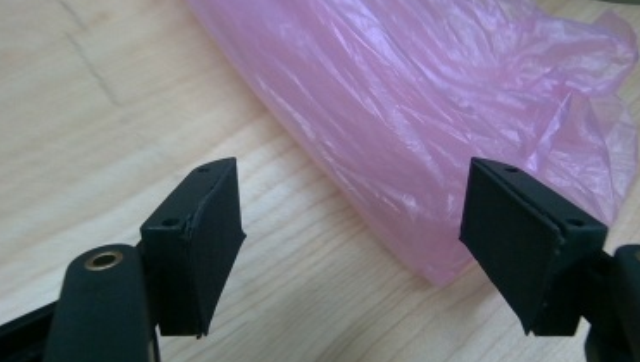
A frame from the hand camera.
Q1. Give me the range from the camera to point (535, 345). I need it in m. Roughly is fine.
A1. Close to 0.12m.

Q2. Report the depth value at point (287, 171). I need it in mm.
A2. 156mm, roughly.

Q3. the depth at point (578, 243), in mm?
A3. The camera is 70mm from point (578, 243).

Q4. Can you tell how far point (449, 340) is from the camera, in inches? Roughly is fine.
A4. Depth: 5in.

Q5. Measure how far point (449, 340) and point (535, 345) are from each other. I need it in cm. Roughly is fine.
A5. About 3cm, straight-line.

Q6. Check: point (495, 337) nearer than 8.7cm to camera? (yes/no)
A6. no

